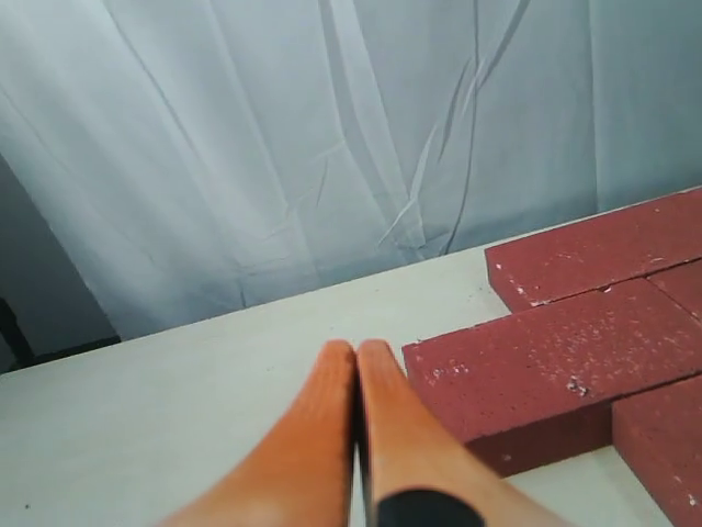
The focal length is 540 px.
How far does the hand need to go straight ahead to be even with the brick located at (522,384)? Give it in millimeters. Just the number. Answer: 263
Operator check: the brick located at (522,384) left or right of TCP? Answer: right
